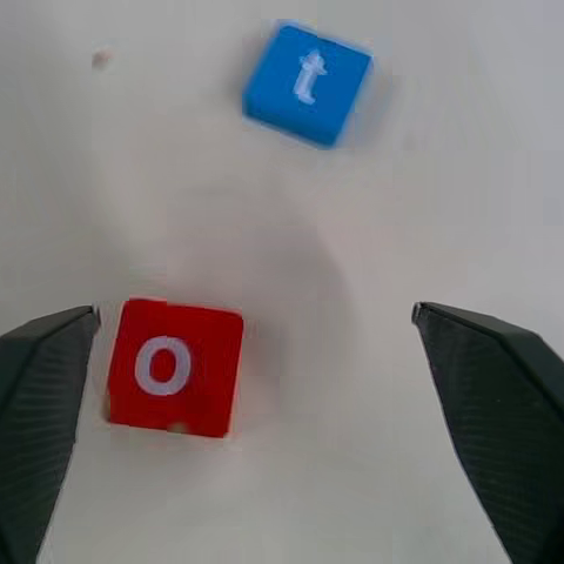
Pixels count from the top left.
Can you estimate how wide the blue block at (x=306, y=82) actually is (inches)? Around 1.3 inches, I'd say.
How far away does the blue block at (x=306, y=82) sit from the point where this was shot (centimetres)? Close to 15.0 centimetres.
